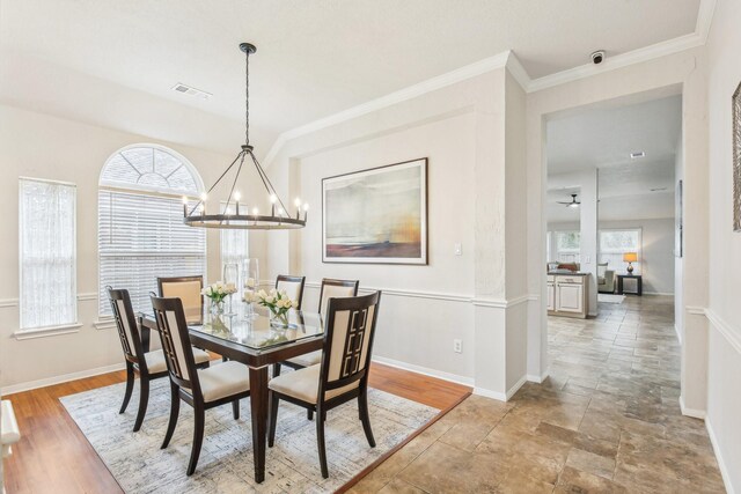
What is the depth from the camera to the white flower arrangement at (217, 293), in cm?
300.8
